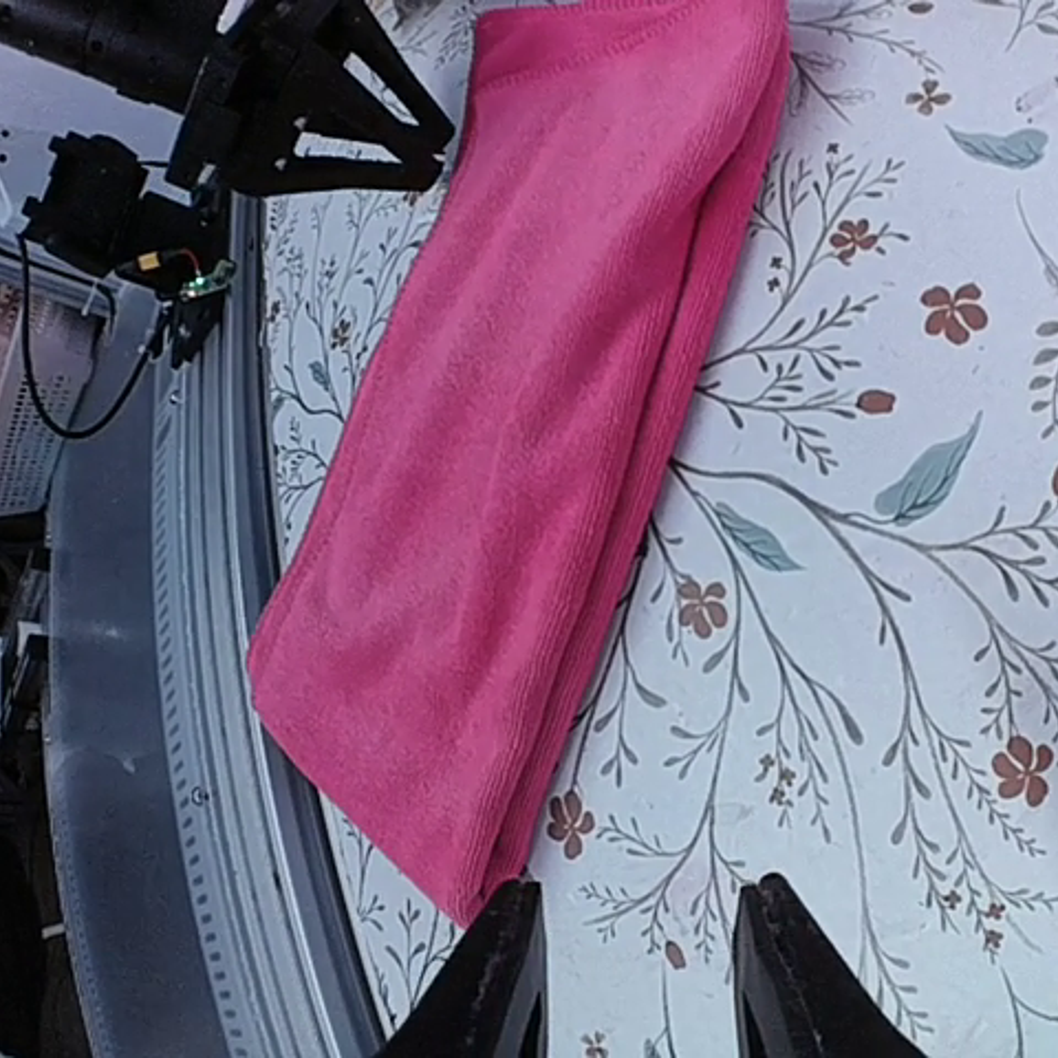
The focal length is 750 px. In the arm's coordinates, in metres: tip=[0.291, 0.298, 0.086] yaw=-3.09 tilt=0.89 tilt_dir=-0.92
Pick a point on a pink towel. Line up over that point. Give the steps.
Pink towel: at (433, 633)
Going straight down, the gripper lands at: (841, 823)
Offset right in the picture ≈ -0.120 m
Offset up in the picture ≈ 0.053 m
Picture right, in the arm's axes = (cos(yaw), sin(yaw)) = (cos(-3.09), sin(-3.09)) = (-0.999, -0.052)
Picture up, in the arm's axes = (-sin(yaw), cos(yaw)) = (0.052, -0.999)
Move = offset right * picture right + offset up * picture up = -0.120 * (-0.999, -0.052) + 0.053 * (0.052, -0.999) = (0.123, -0.047) m
Goal = tip + move = (0.291, 0.298) + (0.123, -0.047) = (0.414, 0.251) m
Distance to move = sqrt(0.123^2 + (-0.047)^2) = 0.132 m
Lined up before moving (within 0.02 m)? 0.132 >= 0.02, so no
